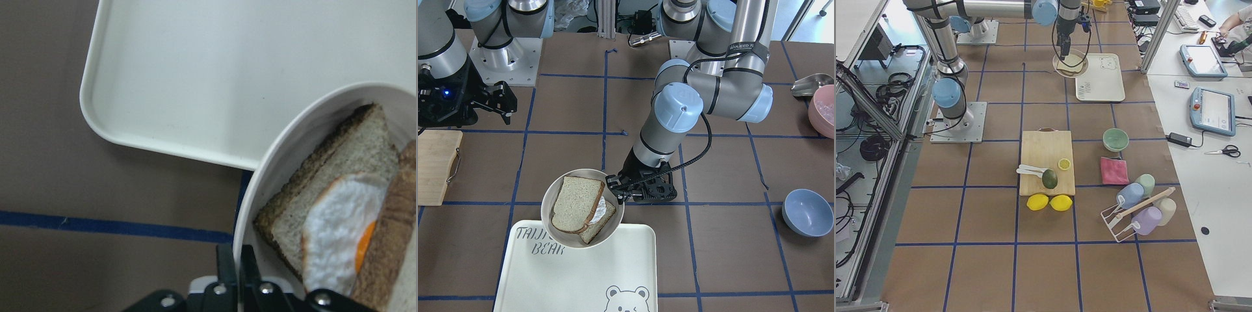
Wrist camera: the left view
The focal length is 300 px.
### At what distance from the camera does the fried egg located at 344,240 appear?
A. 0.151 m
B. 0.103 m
A

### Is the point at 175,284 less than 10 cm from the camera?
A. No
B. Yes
A

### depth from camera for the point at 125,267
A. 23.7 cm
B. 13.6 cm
A

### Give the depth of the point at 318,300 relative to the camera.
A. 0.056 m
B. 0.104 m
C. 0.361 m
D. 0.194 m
B

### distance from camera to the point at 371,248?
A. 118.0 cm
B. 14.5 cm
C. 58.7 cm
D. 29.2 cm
B

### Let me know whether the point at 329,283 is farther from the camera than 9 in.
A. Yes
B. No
B

